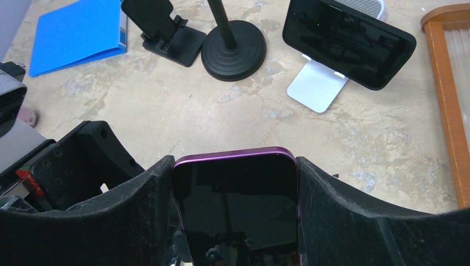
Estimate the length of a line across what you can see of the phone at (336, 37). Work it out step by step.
Real size: about 14.8 cm
Endpoints: (287, 15), (401, 66)
Size in pixels = sqrt((401 - 287)^2 + (66 - 15)^2) = 125 px
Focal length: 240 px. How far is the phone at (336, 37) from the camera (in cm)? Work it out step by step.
Depth = focal length * real size / size in pixels = 240 * 14.8 / 125 = 28.4 cm
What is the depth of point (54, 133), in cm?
44.6
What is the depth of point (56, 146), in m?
0.157
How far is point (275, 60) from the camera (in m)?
0.393
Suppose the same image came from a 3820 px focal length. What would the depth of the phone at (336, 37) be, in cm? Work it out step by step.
Depth = focal length * real size / size in pixels = 3820 * 14.8 / 125 = 452.3 cm
